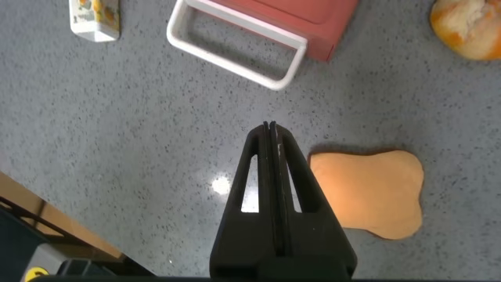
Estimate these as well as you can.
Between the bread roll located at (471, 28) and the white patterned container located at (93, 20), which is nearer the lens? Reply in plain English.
Measured from the camera, the closer of the white patterned container located at (93, 20) and the bread roll located at (471, 28) is the bread roll.
